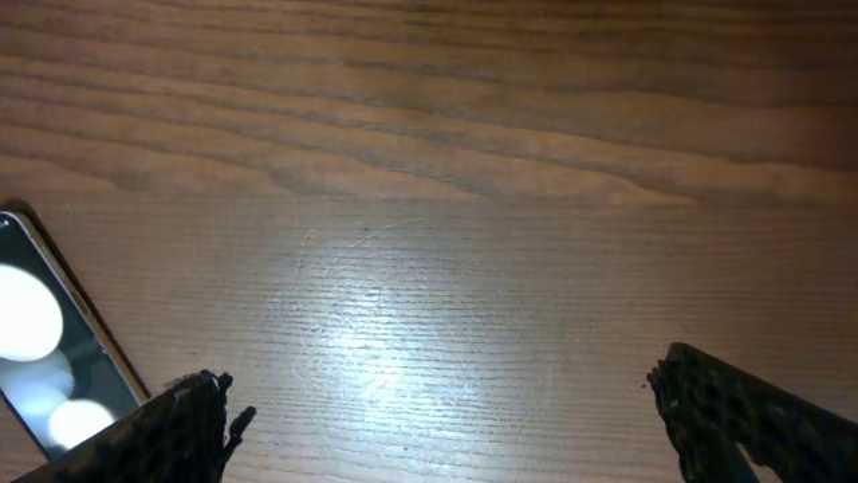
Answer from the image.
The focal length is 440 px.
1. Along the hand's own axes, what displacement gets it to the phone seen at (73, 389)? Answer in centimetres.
It's 19.5 centimetres to the left, 10.3 centimetres down and 10.8 centimetres forward.
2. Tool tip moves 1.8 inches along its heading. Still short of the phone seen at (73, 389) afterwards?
yes
